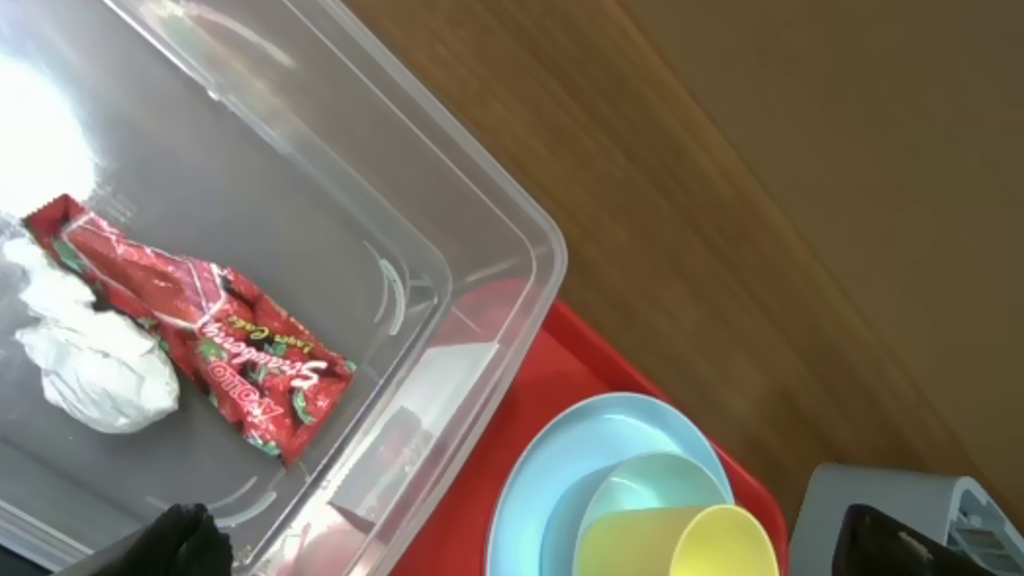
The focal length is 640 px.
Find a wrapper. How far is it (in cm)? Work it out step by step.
Position in the image: (200, 332)
Endpoints: (53, 199), (324, 422)
Span in the image = sqrt((324 - 53)^2 + (422 - 199)^2) = 351 px
True span ≈ 13.6 cm
Depth = focal length * true span / span in the image = 640 * 13.6 / 351 = 24.8 cm
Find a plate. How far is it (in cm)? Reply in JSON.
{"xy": [535, 498], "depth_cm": 34.7}
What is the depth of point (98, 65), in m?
0.269
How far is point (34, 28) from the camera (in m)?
0.259
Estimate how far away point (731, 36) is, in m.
0.445
